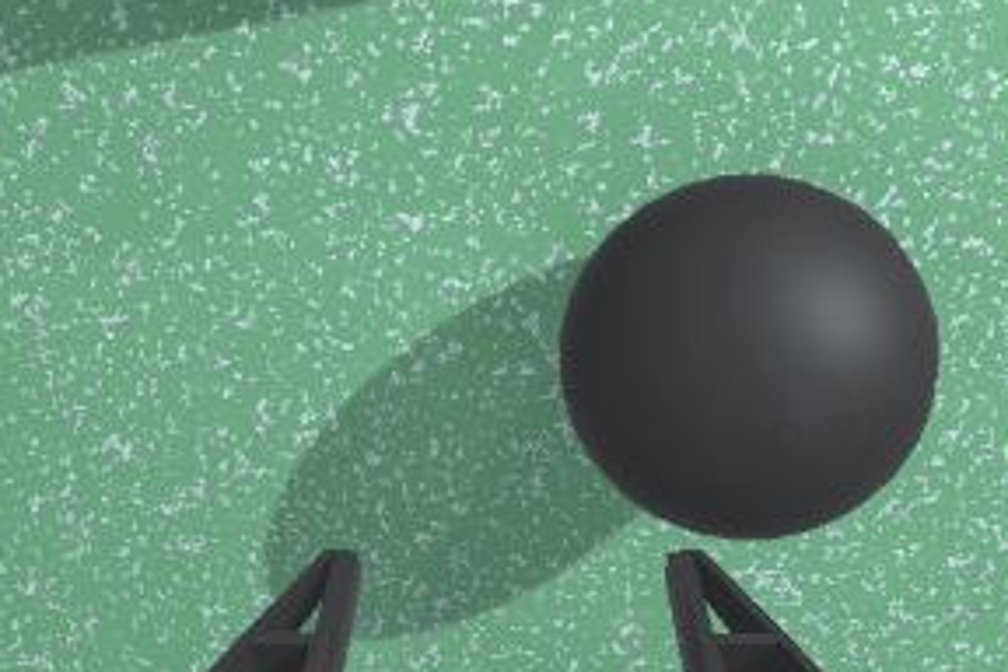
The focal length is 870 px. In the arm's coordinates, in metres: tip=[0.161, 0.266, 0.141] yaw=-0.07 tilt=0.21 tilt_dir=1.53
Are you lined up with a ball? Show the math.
Ball: at (750, 358)
Where the gripper would land: (513, 348)
Gap right in the picture: about 0.035 m
Gap up in the picture: about 0.020 m
Picture right, in the arm's axes = (cos(yaw), sin(yaw)) = (cos(-0.07), sin(-0.07)) = (0.998, -0.070)
Picture up, in the arm's axes = (-sin(yaw), cos(yaw)) = (0.070, 0.998)
Move = gap right * picture right + gap up * picture up = 0.035 * (0.998, -0.070) + 0.020 * (0.070, 0.998) = (0.036, 0.018) m
Goal = tip + move = (0.161, 0.266) + (0.036, 0.018) = (0.197, 0.284) m
Distance to move = sqrt(0.036^2 + 0.018^2) = 0.040 m
Lined up (within 0.02 m)? 0.040 >= 0.02, so no
